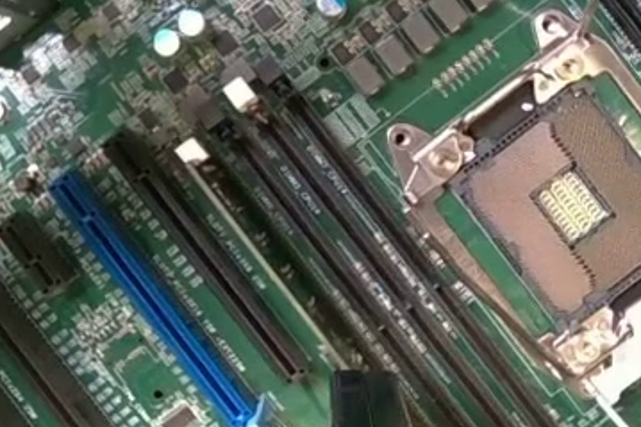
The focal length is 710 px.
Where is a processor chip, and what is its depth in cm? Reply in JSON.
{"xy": [565, 193], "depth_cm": 21.2}
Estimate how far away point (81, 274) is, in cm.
21.6
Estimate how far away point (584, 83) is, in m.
0.207
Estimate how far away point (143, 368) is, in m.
0.215
